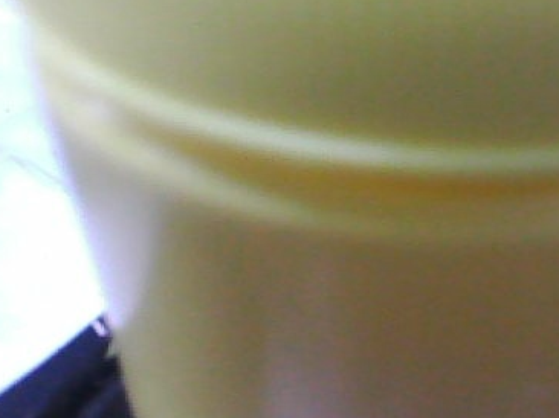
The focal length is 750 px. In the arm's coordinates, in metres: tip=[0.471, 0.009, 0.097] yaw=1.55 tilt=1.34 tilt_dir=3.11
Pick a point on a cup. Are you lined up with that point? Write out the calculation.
Cup: pixel (422, 81)
Where the gripper would land if lowered vertically: (384, 350)
Offset right in the image: about 0.007 m
Offset up in the image: about 0.048 m
Image right, in the arm's axes = (cos(yaw), sin(yaw)) = (cos(1.55), sin(1.55)) = (0.021, 1.000)
Image up, in the arm's axes = (-sin(yaw), cos(yaw)) = (-1.000, 0.021)
Move = offset right * image right + offset up * image up = 0.007 * (0.021, 1.000) + 0.048 * (-1.000, 0.021) = (-0.048, 0.008) m
Goal = tip + move = (0.471, 0.009) + (-0.048, 0.008) = (0.423, 0.017) m
Length of the move = sqrt((-0.048)^2 + 0.008^2) = 0.049 m
Lined up (within 0.02 m)? 0.049 >= 0.02, so no
